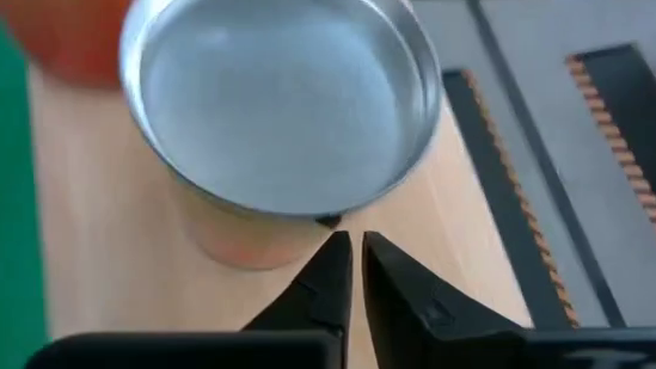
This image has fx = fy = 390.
- depth diff the point at (448, 220) - the shelf board at (103, 260): 4 centimeters.
- the point at (633, 8) camera distance: 191 centimeters.
- lens-to-point at (133, 324) distance: 14 centimeters.
- camera range to the point at (641, 149): 160 centimeters.
- the shelf board at (103, 260) ↔ the point at (649, 61) distance: 237 centimeters.
- farther from camera (the point at (649, 61) vs the point at (537, 259)): The point at (649, 61).
- measured depth of the point at (577, 221): 141 centimeters.
